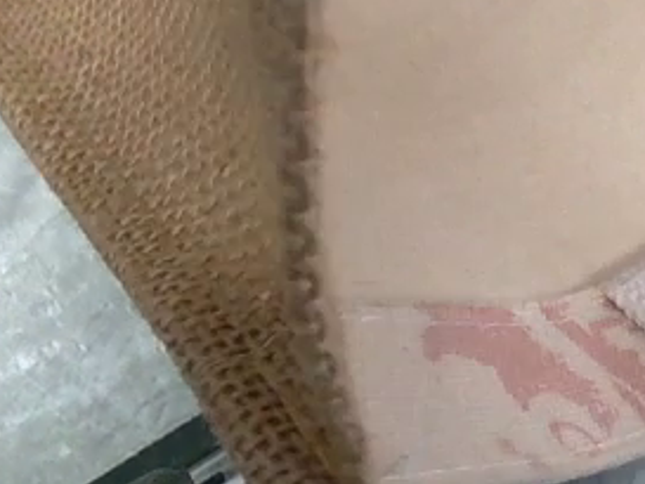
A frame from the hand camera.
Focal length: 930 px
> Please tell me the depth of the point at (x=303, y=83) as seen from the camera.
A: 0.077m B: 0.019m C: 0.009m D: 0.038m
A
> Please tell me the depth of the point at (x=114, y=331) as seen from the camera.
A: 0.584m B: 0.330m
B
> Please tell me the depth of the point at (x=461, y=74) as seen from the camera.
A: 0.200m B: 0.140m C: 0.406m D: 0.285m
A
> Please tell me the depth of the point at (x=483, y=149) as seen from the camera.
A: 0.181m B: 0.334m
A
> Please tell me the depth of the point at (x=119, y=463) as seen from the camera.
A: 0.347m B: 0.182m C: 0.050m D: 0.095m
A
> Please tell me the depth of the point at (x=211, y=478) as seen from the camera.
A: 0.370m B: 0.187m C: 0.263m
A
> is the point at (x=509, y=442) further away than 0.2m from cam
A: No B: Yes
A
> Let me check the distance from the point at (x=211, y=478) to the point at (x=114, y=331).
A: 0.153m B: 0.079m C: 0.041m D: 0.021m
B
